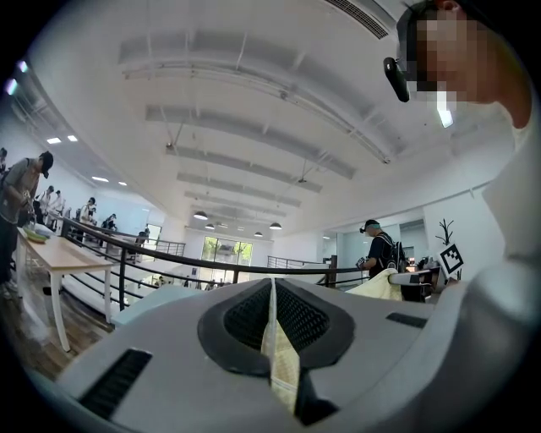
**What is the true 3D distance from the spot at pixel (236, 195) to the spot at pixel (187, 237) (metres)?**
3.45 metres

**Distance from the spot at pixel (206, 243) to the spot at pixel (314, 190) (metres)?**
5.72 metres

**Out of the spot at pixel (206, 243) and the spot at pixel (314, 190), which is closer in?**
The spot at pixel (314, 190)

**Looking at this photo, is the spot at pixel (189, 144) farther from the camera than the spot at pixel (238, 239)? (yes/no)**
No

